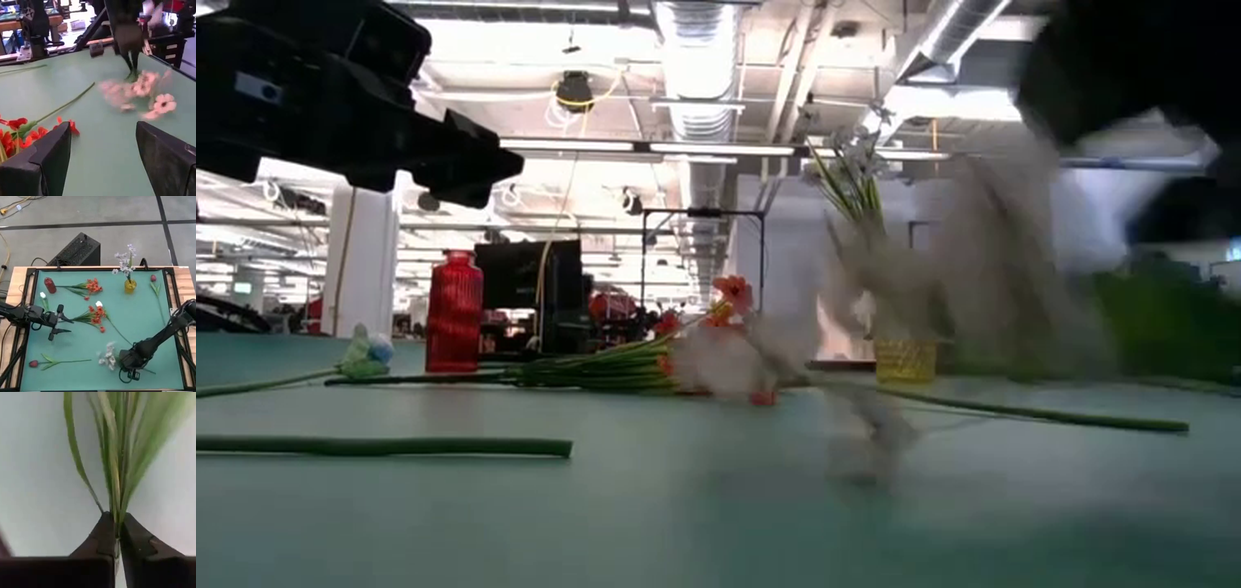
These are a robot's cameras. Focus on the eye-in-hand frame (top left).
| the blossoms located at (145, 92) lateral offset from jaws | 109mm right |
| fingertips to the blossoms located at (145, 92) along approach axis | 249mm |
